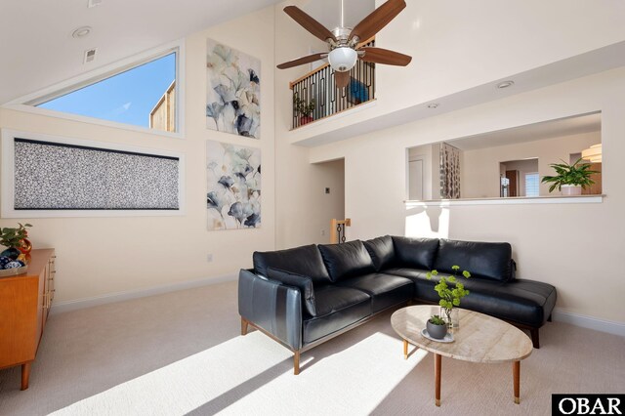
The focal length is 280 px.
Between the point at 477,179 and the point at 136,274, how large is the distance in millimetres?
7143

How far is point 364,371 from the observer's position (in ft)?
6.96

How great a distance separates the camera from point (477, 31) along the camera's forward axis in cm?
315

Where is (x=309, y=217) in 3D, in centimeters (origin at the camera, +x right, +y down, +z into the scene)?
(-8, 21, 630)

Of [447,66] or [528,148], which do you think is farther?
[528,148]

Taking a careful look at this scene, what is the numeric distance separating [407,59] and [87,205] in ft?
13.6

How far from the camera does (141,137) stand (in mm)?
4070

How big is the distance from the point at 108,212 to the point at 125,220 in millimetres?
223

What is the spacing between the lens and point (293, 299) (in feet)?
7.00

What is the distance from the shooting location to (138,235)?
405 centimetres

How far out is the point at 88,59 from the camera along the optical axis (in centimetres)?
306

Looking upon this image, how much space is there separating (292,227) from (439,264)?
315cm

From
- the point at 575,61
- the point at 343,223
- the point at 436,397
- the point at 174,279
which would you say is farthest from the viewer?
the point at 343,223

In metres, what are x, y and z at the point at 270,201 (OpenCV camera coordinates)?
(-0.85, -0.13, 5.63)

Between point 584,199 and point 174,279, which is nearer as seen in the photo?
point 584,199

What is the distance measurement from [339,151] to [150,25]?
138 inches

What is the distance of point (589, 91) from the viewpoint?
297 centimetres

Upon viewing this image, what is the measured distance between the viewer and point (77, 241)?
3.58 meters

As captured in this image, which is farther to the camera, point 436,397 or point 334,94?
point 334,94

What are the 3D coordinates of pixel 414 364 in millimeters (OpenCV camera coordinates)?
(806, 1237, 2217)

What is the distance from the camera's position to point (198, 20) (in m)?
3.83

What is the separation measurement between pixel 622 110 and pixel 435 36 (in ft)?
6.78

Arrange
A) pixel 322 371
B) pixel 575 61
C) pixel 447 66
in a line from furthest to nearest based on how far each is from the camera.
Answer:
pixel 447 66
pixel 575 61
pixel 322 371
